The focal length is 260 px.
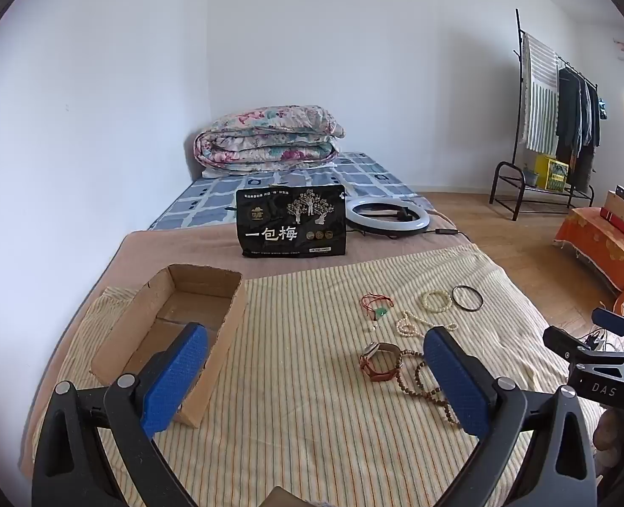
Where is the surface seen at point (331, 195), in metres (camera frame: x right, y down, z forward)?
(0.040, -0.122, 0.541)

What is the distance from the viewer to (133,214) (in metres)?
0.69

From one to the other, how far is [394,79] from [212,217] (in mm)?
1548

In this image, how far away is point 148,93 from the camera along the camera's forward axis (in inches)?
27.26

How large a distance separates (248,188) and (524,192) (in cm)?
234.5

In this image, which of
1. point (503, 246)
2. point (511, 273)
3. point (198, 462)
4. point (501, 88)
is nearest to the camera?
point (198, 462)

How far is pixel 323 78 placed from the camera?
56.28 inches

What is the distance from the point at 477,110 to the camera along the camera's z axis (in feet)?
5.12

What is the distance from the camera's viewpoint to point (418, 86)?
147.4 cm

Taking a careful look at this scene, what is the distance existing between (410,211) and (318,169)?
666mm

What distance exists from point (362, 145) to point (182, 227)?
1.40m

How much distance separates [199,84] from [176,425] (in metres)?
1.62

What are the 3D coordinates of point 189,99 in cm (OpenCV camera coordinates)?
(-64.5, -80.8, 108.6)

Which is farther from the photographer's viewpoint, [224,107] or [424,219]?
[224,107]

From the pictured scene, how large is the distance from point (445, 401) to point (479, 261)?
0.39 metres

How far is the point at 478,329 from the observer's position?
0.37 metres

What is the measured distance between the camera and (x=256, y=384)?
12.36 inches

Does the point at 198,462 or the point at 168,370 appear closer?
the point at 168,370

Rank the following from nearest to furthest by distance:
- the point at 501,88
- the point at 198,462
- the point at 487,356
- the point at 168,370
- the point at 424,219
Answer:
the point at 168,370, the point at 198,462, the point at 487,356, the point at 424,219, the point at 501,88

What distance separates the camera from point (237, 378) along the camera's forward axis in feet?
1.05

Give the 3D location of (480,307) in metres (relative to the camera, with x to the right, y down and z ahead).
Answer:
(0.316, 0.102, 0.408)

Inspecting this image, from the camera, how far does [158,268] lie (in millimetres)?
540

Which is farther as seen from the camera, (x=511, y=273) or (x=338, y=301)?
(x=511, y=273)
